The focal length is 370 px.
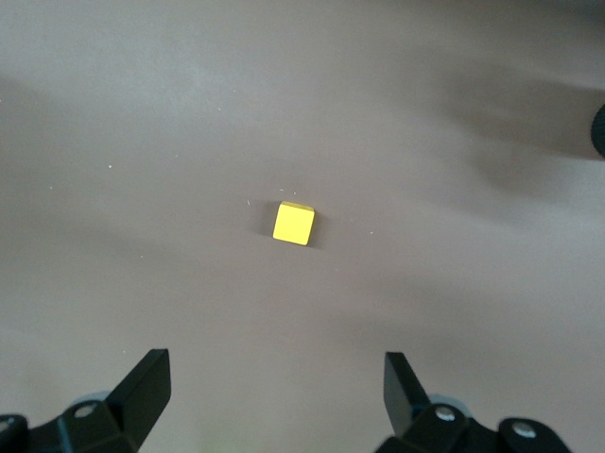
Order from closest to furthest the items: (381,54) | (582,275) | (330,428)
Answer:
(381,54)
(582,275)
(330,428)

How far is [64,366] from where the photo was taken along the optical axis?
620 millimetres

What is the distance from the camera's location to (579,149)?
0.529 meters

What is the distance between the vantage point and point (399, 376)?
127mm

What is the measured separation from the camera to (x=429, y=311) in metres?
0.580

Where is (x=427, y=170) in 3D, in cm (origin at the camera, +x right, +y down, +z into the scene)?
(18.2, -8.6, 54.2)

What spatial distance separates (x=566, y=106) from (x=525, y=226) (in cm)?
18.0

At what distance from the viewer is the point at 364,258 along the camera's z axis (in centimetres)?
56.9

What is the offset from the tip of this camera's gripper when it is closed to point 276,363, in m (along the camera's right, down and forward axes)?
(-0.036, 0.166, 0.442)

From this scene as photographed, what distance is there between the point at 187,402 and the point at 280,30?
24.16 inches

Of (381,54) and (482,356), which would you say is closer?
(381,54)

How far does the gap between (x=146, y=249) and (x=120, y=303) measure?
0.105 meters

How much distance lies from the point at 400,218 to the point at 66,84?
538mm

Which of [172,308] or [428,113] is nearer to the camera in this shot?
[428,113]

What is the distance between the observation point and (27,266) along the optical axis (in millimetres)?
590

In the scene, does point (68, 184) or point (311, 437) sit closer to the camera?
point (68, 184)

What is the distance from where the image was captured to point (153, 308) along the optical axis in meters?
0.596

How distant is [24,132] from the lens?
55.3 centimetres

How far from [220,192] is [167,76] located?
0.183m

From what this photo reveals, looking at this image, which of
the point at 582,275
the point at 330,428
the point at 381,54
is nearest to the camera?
the point at 381,54

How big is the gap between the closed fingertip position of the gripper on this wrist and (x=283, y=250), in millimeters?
409

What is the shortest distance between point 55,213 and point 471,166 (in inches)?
25.40

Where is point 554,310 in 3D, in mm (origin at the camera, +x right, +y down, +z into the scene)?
(394, 130, 572)

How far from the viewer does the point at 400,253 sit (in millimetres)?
566

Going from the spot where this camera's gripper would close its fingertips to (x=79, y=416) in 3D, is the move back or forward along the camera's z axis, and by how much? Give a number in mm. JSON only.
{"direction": "back", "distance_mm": 61}

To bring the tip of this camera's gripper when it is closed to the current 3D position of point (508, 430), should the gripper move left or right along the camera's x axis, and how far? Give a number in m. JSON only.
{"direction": "right", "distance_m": 0.065}

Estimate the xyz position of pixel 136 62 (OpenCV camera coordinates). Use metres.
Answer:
(-0.246, -0.242, 0.529)
